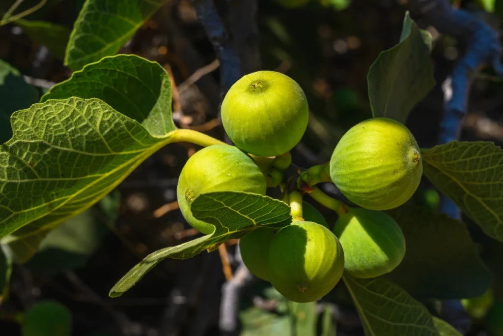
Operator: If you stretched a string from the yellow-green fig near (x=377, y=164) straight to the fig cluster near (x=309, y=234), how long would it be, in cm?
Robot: 4.2 centimeters.
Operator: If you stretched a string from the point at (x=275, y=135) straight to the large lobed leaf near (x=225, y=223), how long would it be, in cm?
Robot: 4.6 centimeters.
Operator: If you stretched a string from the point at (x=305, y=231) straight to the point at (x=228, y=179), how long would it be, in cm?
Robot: 4.1 centimeters.
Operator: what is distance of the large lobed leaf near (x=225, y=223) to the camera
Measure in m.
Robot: 0.319 meters.
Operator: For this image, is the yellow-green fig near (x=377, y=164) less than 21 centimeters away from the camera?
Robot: No.
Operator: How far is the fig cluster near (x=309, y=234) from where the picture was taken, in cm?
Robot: 32.0 centimeters.
